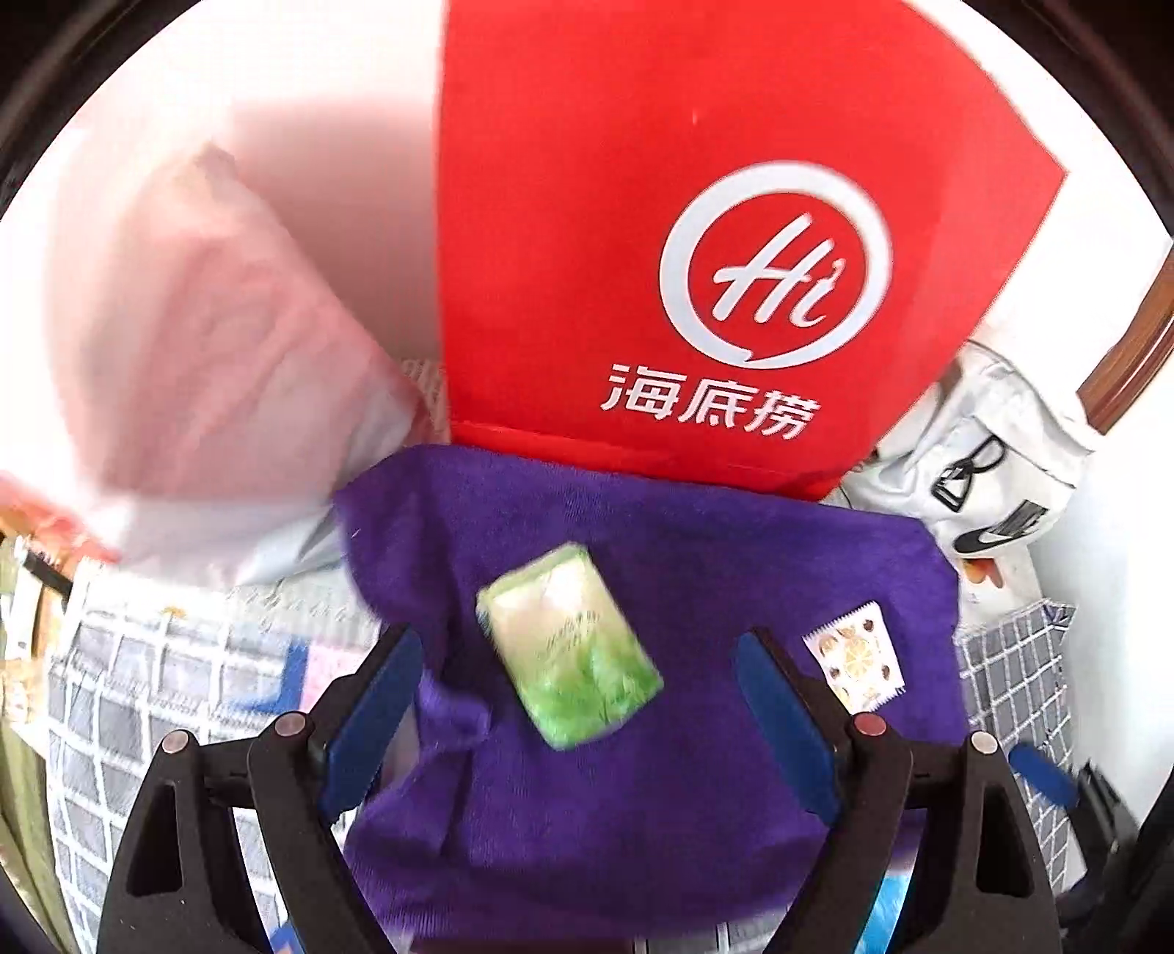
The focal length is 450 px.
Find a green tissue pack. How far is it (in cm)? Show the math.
Location: (580, 671)
Opposite edges: (512, 680), (621, 615)
Size in pixels = √((621 - 512)² + (680 - 615)²) = 127 px
True size ≈ 5.3 cm
Distance from the camera = focal length × true size / size in pixels = 450 × 5.3 / 127 = 18.8 cm
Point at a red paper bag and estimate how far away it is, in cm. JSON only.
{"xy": [723, 230], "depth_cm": 11.2}
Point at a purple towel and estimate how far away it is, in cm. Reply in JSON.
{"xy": [666, 826], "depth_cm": 16.8}
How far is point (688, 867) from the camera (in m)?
0.157
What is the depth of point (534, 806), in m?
0.164
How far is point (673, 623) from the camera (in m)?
0.219
